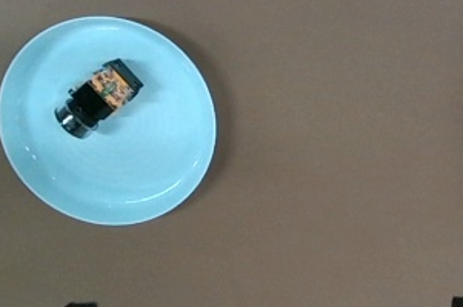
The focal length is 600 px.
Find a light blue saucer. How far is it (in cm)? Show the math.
Position in the image: (143, 161)
Edges: (106, 17), (106, 224)
Apparent size = 224 - 17 = 207 px
True size ≈ 18.5 cm
Depth = focal length × true size / apparent size = 600 × 18.5 / 207 = 53.6 cm
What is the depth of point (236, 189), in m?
0.54
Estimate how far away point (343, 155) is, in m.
0.53
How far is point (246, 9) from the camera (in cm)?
50.4
